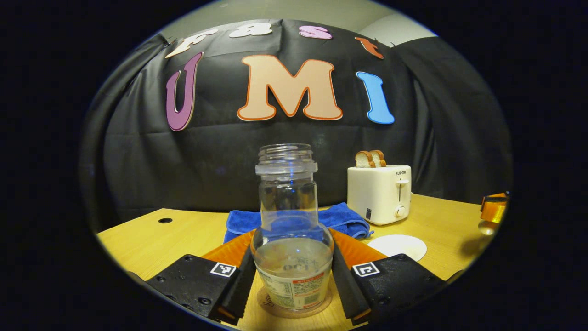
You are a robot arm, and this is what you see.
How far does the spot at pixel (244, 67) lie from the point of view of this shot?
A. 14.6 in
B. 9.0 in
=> A
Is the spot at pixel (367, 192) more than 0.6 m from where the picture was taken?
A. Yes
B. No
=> B
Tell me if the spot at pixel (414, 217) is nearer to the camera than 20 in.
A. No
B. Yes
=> B
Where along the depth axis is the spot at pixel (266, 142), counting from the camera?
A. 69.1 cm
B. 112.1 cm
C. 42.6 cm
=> C
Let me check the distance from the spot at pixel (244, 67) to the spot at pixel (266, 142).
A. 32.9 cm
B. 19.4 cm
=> A
